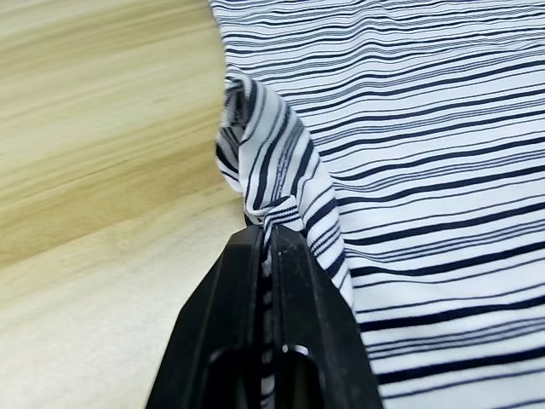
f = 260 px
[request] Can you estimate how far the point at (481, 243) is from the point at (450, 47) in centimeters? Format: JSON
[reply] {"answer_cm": 15.3}
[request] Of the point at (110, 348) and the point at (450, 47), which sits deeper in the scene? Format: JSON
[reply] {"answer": "point at (450, 47)"}
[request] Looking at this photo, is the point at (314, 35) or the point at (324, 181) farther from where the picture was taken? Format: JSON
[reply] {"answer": "point at (314, 35)"}
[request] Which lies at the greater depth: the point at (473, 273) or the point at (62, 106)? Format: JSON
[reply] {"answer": "point at (62, 106)"}
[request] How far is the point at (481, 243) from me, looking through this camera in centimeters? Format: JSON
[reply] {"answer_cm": 10.3}
